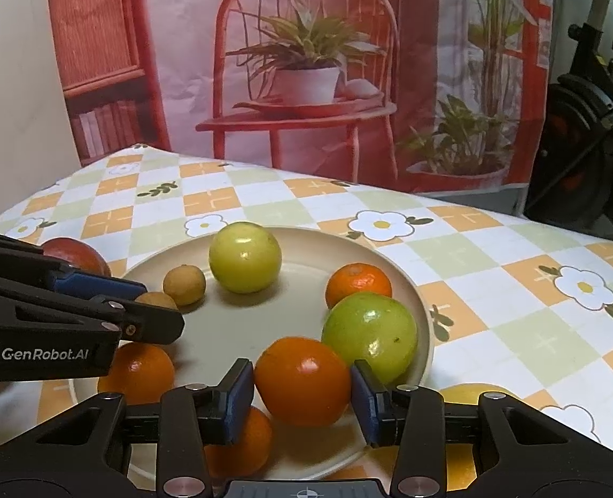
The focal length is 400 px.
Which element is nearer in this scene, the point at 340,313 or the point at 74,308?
the point at 74,308

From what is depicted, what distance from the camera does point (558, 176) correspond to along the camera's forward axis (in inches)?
42.26

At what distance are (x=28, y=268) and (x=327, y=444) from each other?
16.8 cm

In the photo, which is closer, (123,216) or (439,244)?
(439,244)

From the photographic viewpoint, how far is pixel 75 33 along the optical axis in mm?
627

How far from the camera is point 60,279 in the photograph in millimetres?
170

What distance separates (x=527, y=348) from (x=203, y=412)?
200mm

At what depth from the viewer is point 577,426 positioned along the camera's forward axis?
0.520ft

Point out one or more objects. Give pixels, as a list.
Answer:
- plate (420, 310)
- brown fruit (155, 302)

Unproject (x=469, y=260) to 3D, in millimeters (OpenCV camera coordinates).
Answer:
(128, 8, 295)

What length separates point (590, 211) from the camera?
992 mm

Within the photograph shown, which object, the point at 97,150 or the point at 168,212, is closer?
the point at 168,212

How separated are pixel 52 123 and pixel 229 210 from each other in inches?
36.99

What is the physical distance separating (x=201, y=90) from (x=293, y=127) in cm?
22.5

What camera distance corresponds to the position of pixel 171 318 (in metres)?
0.188

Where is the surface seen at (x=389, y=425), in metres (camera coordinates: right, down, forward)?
(0.021, 0.044, 0.093)

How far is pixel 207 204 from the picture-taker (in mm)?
395

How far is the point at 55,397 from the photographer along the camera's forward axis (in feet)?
0.629
